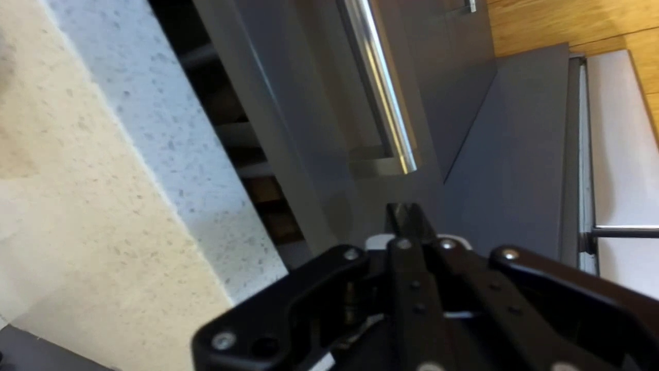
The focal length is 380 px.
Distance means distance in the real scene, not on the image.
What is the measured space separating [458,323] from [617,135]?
559mm

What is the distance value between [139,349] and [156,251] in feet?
0.571

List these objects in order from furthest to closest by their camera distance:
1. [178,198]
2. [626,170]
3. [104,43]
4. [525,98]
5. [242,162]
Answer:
[525,98]
[626,170]
[242,162]
[178,198]
[104,43]

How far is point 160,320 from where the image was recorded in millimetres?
239

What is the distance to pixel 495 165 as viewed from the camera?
0.524 metres

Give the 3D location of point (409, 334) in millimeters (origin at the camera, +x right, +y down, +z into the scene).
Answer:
(16, 30, 78)

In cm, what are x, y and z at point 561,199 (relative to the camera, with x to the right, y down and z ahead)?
(25.2, 1.3, 41.3)

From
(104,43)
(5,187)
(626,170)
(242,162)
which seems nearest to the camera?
(104,43)

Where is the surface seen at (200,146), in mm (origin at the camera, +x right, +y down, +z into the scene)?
(-58, -18, 166)

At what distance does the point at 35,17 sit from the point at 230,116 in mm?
76

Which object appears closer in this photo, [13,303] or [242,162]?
[242,162]

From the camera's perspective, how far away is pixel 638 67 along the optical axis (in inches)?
30.58

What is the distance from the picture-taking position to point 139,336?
0.937 ft

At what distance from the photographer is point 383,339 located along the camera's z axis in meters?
0.087

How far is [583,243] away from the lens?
371 millimetres

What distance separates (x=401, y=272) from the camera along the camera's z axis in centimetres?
10.4

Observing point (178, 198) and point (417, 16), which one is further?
point (417, 16)

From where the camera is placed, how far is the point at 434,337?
7.7 cm

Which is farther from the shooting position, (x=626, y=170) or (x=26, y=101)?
(x=626, y=170)

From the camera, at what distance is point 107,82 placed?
0.135 meters

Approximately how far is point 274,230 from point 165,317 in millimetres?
97

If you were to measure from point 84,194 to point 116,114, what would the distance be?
0.072 m

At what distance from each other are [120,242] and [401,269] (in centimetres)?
16.1
